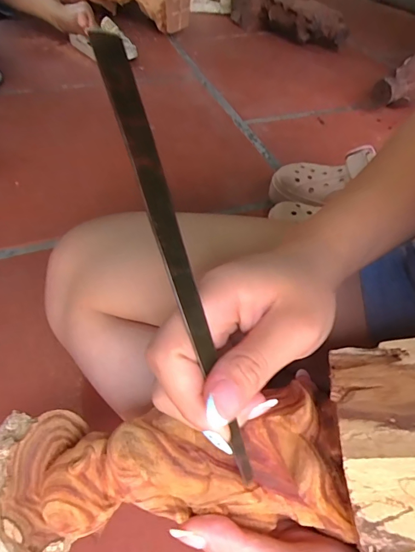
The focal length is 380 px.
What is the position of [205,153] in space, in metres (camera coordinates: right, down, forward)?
(-0.003, -0.222, 0.692)

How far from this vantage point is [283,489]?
0.170m

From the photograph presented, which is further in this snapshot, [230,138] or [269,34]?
[269,34]

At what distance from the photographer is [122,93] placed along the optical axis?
0.473 ft

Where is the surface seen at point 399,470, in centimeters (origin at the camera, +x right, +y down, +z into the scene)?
(6.7, 6.8, 13.3)

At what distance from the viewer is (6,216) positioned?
1.809ft

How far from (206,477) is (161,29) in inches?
49.61

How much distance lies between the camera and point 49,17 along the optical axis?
0.972 m

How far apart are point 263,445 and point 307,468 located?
24 mm

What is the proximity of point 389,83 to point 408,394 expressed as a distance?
780 mm

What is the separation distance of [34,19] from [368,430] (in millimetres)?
1373

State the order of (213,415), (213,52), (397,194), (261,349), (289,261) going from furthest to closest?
1. (213,52)
2. (397,194)
3. (289,261)
4. (261,349)
5. (213,415)

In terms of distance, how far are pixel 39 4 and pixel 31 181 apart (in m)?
0.632

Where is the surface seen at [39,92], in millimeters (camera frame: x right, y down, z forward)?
(-377, -414, 858)

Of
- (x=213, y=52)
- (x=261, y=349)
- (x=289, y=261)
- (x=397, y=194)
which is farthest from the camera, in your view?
(x=213, y=52)

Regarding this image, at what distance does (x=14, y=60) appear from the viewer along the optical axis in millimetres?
988

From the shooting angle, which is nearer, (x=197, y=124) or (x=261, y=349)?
(x=261, y=349)

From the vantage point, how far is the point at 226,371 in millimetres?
155

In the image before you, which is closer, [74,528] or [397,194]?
[74,528]

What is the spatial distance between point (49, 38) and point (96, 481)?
123.4 cm

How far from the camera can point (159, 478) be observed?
0.181 meters

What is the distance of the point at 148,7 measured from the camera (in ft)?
3.662

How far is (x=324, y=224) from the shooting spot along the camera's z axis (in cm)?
22.7
